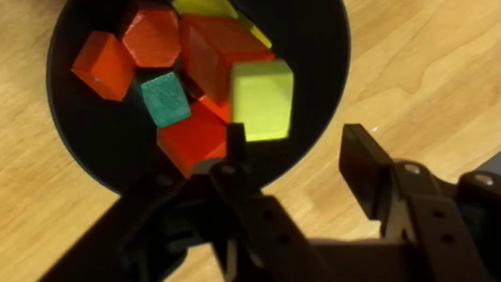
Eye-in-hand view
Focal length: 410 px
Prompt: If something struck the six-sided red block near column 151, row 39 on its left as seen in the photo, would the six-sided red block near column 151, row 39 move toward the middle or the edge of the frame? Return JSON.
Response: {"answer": "the middle"}

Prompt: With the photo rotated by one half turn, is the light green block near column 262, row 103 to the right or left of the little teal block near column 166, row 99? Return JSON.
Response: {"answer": "left"}

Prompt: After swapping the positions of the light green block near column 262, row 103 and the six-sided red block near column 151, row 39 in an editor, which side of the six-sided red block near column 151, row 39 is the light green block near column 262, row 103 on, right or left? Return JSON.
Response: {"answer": "left"}

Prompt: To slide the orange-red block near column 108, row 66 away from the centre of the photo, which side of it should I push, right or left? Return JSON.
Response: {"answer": "right"}

